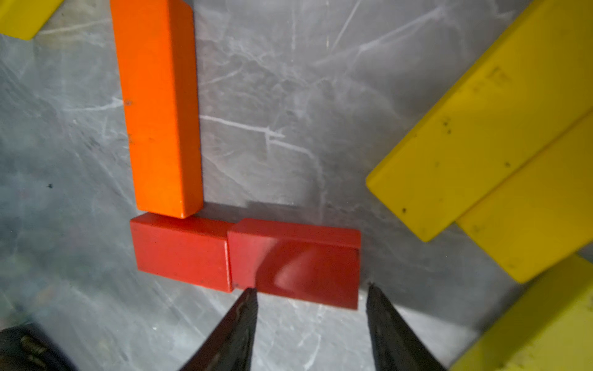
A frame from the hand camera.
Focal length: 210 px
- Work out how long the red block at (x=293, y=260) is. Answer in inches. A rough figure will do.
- 2 in.
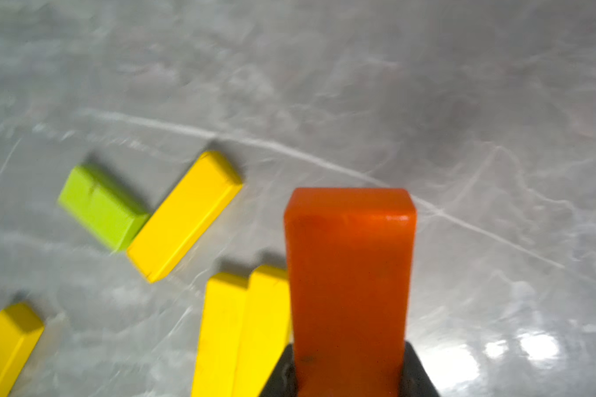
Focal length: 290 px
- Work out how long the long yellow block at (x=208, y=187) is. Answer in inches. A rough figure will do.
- 4 in.
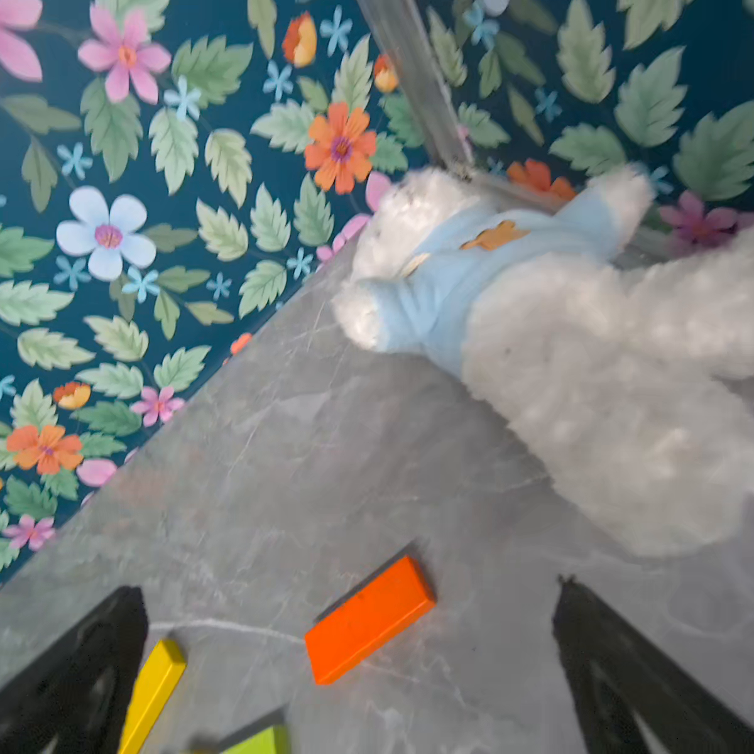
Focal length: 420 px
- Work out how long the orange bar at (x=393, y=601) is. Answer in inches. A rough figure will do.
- 4 in.
